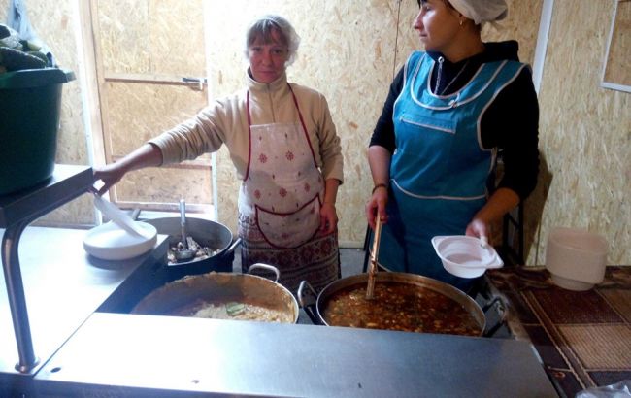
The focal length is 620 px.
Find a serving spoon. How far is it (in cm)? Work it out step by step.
Location: (374, 259)
Endpoints: (369, 299), (378, 215)
Span in the image = √((378 - 369)² + (299 - 215)²) = 84 px
Real span ≈ 21.2 cm
Distance = focal length · real span / span in the image = 620 · 21.2 / 84 = 156.5 cm
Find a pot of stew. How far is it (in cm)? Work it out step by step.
Location: (394, 305)
Endpoints: (297, 295), (483, 313)
Span in the image = √((483 - 297)² + (313 - 295)²) = 187 px
Real span ≈ 45.4 cm
Distance = focal length · real span / span in the image = 620 · 45.4 / 187 = 150.5 cm
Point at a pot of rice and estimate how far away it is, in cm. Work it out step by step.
Location: (224, 297)
Endpoints: (131, 311), (294, 299)
Span in the image = √((294 - 131)² + (311 - 299)²) = 163 px
Real span ≈ 40.1 cm
Distance = focal length · real span / span in the image = 620 · 40.1 / 163 = 152.5 cm
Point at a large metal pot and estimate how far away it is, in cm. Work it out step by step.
Location: (361, 280)
Endpoints: (297, 293), (478, 305)
Span in the image = √((478 - 297)² + (305 - 293)²) = 181 px
Real span ≈ 44.4 cm
Distance = focal length · real span / span in the image = 620 · 44.4 / 181 = 152.1 cm
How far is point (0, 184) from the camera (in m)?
1.00
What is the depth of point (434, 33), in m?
1.72
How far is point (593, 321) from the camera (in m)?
1.36
